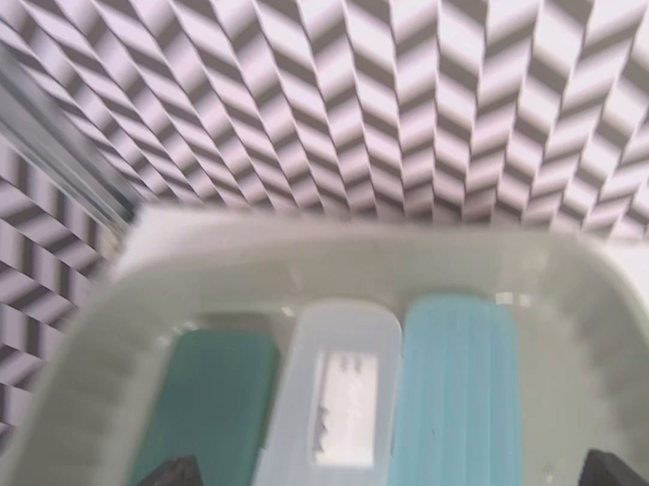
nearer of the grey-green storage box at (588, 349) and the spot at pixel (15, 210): grey-green storage box at (588, 349)
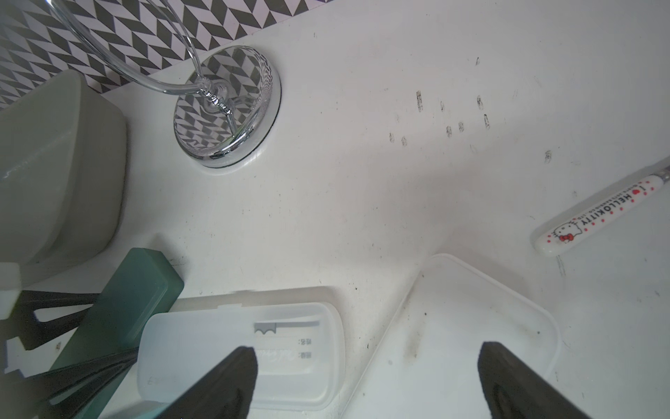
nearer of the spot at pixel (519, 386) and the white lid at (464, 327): spot at pixel (519, 386)
